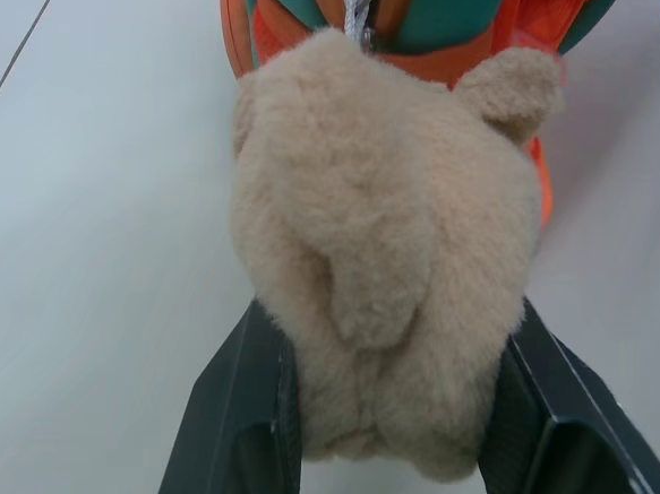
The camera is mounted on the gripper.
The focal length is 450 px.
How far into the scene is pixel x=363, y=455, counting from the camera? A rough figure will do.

8cm

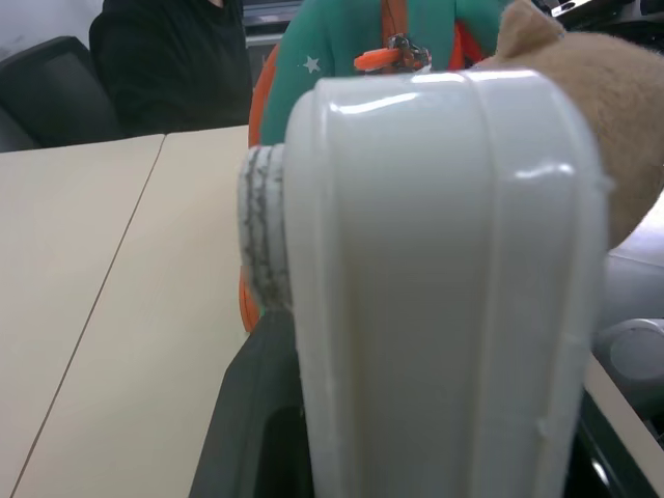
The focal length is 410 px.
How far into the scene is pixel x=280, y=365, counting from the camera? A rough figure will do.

6cm

